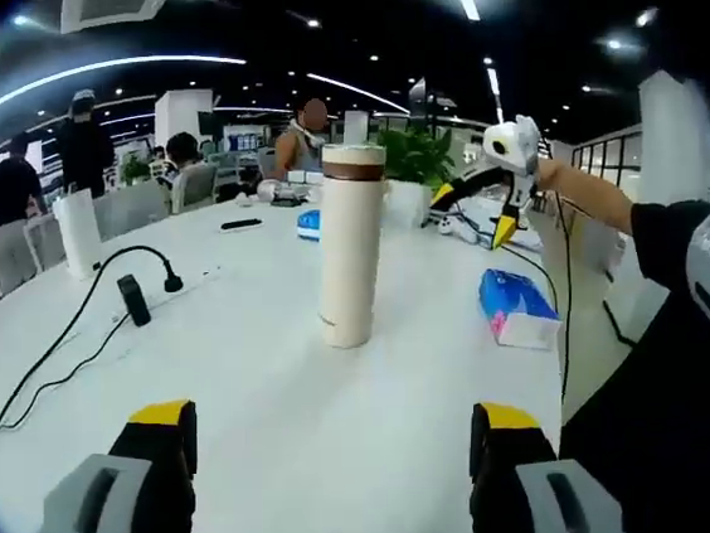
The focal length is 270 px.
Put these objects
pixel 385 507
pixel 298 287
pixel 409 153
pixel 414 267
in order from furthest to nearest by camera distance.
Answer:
1. pixel 409 153
2. pixel 414 267
3. pixel 298 287
4. pixel 385 507

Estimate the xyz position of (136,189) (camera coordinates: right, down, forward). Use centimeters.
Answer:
(-93.2, -34.9, 82.5)

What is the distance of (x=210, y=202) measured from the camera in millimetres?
1801

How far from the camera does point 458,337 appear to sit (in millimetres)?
322

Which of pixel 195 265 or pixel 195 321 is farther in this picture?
pixel 195 265

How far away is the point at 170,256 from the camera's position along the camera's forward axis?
0.520 m

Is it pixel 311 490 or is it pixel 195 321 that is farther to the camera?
pixel 195 321

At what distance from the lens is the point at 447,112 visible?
15.296ft

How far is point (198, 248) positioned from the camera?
56.3 centimetres

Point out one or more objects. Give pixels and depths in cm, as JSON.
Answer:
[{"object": "white worktop", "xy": [257, 398], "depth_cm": 22.6}, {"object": "cup", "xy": [351, 247], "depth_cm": 24.8}]

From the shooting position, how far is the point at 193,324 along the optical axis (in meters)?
0.317

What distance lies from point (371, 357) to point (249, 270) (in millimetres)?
298

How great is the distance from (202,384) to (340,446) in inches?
6.27

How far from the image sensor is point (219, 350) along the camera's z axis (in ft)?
0.914

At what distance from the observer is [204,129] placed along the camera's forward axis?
2676 mm

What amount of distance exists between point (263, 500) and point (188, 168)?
6.256 ft

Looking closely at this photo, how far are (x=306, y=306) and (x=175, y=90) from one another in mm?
5570

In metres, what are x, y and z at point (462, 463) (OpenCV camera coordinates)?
(0.093, 0.163, 0.166)
